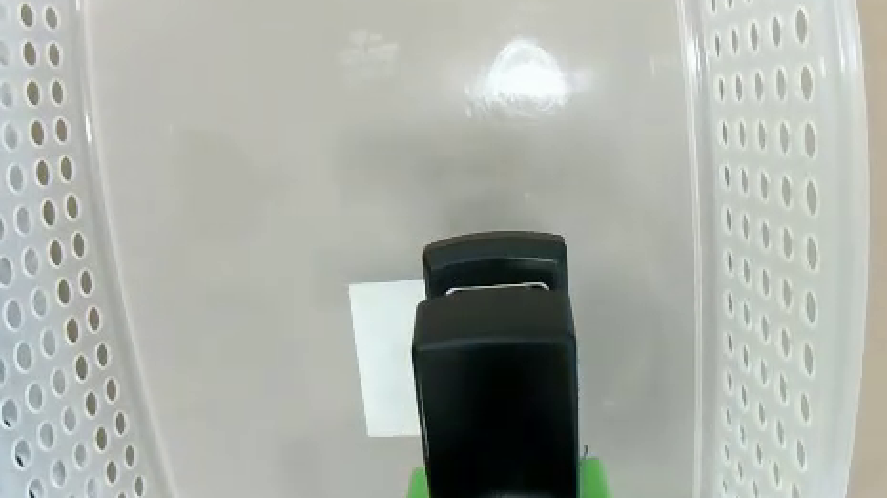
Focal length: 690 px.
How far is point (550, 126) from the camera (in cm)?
19.9
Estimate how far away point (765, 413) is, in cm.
17.7
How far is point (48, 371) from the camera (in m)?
0.173
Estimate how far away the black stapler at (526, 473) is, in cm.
12.6
